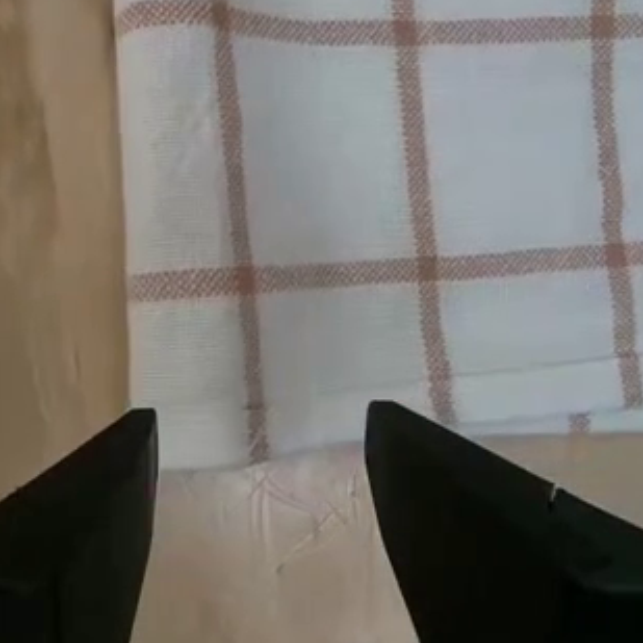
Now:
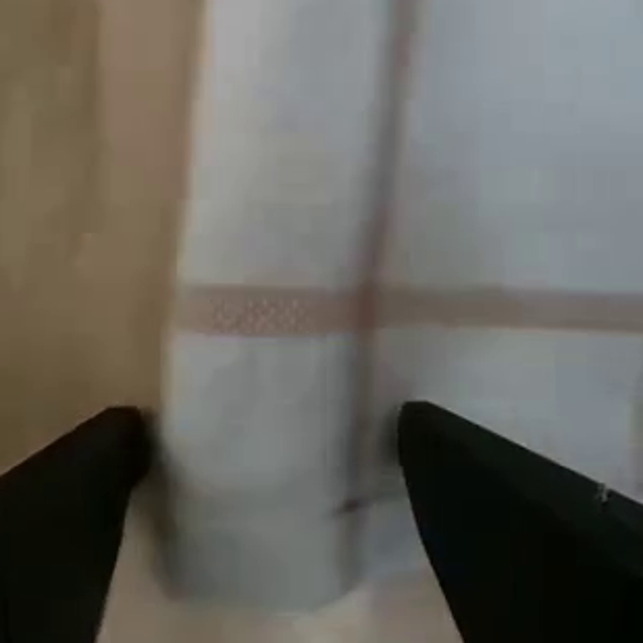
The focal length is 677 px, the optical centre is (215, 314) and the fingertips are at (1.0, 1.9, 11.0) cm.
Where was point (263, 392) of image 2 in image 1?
[185, 335]
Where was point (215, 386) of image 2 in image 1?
[156, 334]
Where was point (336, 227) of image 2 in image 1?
[215, 235]
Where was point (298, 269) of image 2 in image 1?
[196, 260]
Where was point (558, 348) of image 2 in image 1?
[365, 295]
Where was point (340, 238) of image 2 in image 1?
[219, 240]
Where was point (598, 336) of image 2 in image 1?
[389, 285]
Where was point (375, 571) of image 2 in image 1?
[272, 442]
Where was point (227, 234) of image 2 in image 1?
[150, 244]
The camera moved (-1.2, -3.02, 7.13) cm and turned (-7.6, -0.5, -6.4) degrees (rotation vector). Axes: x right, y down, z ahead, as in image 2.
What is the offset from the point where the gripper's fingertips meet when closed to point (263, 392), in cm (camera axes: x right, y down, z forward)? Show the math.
Same point in image 1: (185, 335)
Lens distortion: small
With the camera's turn undone = (185, 335) rotated by (7.6, 0.5, 6.4) degrees = (194, 242)
Disparity in y = 242 − 392 = -150 px
Pixels from centre = 242 − 314 = -72 px
Depth = (focal length × move down − pixels from centre × move ahead) / disparity = (677 × (-3.02) − (-72) × 7.13) / (-150) = (-2044.54 − (-513.36)) / (-150) = -1531.18 / (-150) = 10.2 cm
Right of the camera = (x − centre x) × depth / focal length = (263 − 215) × 10.2 / 677 = 0.7 cm
Down from the camera = (y − centre y) × depth / focal length = (392 − 314) × 10.2 / 677 = 1.2 cm
From the fingertips = (right, down, depth) − fingertips = (0.7, 1.2, 10.2) − (1.0, 1.9, 11.0) = (-0.3, -0.7, -0.8) cm
Would closing now pinch that exact spot? yes
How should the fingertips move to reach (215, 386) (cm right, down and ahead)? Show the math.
Same point in image 1: (156, 334)
Lens distortion: small
With the camera's turn undone = (156, 334) rotated by (7.6, 0.5, 6.4) degrees = (165, 238)
Disparity in y = 238 − 386 = -148 px
Pixels from centre = 238 − 314 = -76 px
Depth = (focal length × move down − pixels from centre × move ahead) / disparity = (677 × (-3.02) − (-76) × 7.13) / (-148) = (-2044.54 − (-541.88)) / (-148) = -1502.66 / (-148) = 10.2 cm
Right of the camera = (x − centre x) × depth / focal length = (215 − 215) × 10.2 / 677 = 0.0 cm
Down from the camera = (y − centre y) × depth / focal length = (386 − 314) × 10.2 / 677 = 1.1 cm
From the fingertips = (right, down, depth) − fingertips = (0.0, 1.1, 10.2) − (1.0, 1.9, 11.0) = (-1.0, -0.8, -0.8) cm
Would closing now pinch that exact spot? maybe
